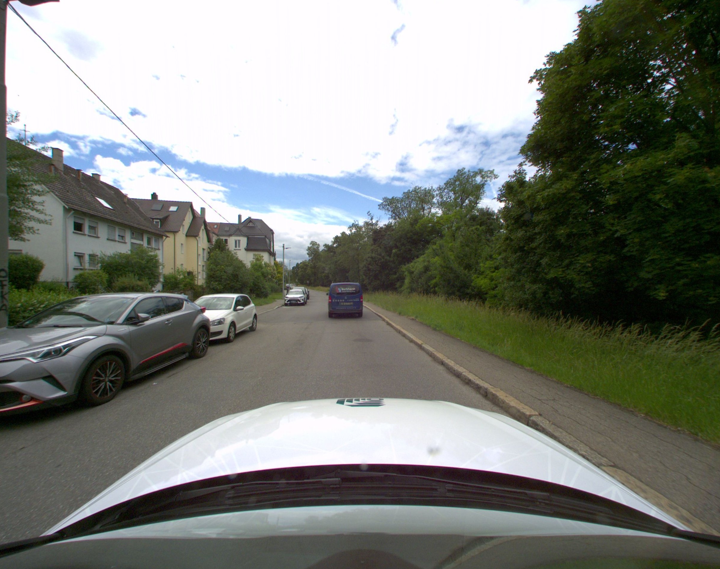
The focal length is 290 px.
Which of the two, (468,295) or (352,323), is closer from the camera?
(352,323)

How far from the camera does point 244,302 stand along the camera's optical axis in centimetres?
1018

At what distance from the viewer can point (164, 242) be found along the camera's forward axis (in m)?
40.4

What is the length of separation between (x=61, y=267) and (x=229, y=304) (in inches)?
866

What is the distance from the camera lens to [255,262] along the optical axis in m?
48.6

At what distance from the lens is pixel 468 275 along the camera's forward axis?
683 inches

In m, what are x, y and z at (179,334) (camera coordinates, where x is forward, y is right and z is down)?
(5.83, -3.69, 1.00)

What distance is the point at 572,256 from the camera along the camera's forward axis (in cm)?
760

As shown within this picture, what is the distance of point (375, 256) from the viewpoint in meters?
40.9

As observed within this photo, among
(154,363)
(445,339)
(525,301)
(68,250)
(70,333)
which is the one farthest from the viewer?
(68,250)

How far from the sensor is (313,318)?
1495 cm

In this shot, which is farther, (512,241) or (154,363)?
(512,241)

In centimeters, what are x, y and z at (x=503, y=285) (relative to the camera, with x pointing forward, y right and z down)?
(1025, 505, 4)

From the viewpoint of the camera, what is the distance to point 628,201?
6902 millimetres

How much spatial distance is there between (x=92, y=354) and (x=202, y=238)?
51.0 meters

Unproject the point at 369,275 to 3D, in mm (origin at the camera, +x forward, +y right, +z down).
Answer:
(41641, 1432, -1260)

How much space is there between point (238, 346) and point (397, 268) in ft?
107

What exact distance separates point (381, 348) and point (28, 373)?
5990mm

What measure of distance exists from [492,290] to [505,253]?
434 cm

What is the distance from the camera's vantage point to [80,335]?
149 inches

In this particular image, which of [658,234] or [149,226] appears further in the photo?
[149,226]

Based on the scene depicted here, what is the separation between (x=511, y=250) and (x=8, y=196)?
43.7ft

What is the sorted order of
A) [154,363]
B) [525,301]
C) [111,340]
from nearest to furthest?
1. [111,340]
2. [154,363]
3. [525,301]
